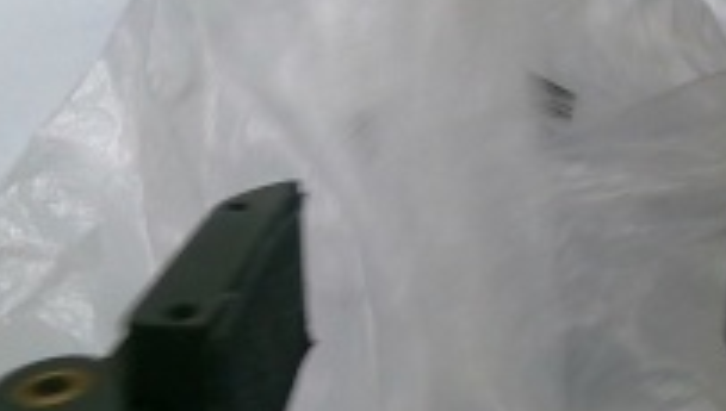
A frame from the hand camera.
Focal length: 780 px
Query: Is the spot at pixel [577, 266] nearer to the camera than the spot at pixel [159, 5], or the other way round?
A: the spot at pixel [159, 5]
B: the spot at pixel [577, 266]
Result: B: the spot at pixel [577, 266]
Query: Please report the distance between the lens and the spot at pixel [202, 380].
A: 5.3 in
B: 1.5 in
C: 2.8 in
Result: C: 2.8 in
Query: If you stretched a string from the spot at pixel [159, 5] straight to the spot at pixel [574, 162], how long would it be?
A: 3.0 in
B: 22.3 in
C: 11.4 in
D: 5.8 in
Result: D: 5.8 in
